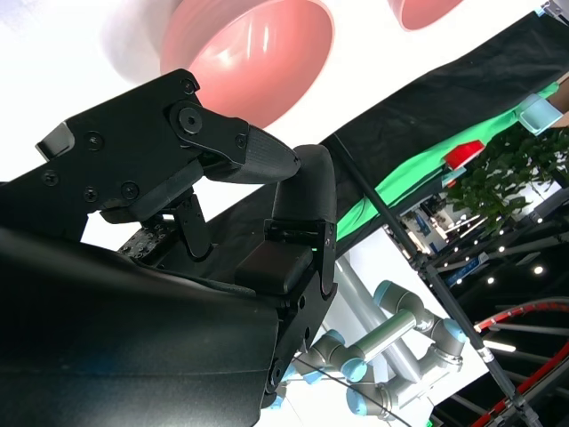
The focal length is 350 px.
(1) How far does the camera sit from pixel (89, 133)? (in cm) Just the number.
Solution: 7.1
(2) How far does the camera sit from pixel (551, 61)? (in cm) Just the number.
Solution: 89.7
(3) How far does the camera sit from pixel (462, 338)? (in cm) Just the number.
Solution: 96.3
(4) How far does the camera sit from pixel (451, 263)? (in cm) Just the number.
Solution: 514.8
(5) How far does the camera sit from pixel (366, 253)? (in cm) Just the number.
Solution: 182.7
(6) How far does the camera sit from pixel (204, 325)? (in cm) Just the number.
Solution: 6.9
